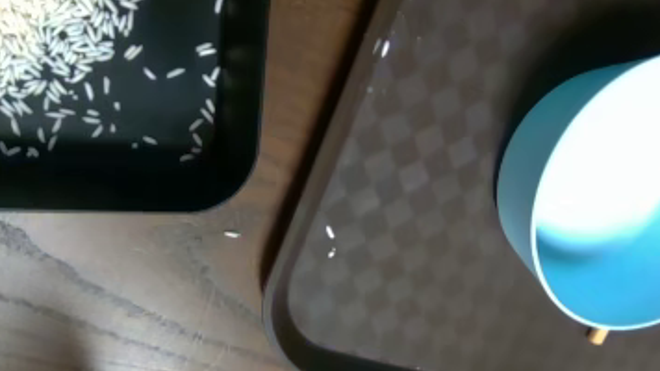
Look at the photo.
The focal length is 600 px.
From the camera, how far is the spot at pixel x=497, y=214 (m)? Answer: I'd estimate 0.298 meters.
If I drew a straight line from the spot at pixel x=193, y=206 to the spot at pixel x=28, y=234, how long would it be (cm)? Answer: It comes to 7.6 centimeters.
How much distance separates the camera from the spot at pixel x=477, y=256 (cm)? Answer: Somewhere near 30.2 centimeters.
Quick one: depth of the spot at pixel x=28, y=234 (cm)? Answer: Roughly 23.3 centimeters.
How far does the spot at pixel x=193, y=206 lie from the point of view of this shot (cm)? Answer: About 21.6 centimeters.
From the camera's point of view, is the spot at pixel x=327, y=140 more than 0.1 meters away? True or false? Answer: true
